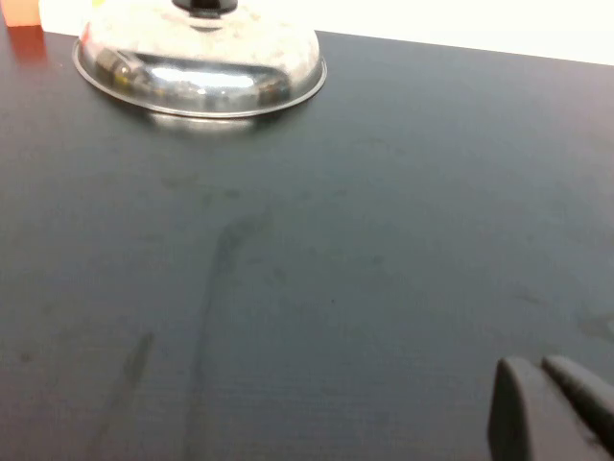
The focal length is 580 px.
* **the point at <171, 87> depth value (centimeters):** 41
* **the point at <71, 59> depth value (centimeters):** 41
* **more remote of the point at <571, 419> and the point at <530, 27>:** point at <530, 27>
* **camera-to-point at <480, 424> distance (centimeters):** 25
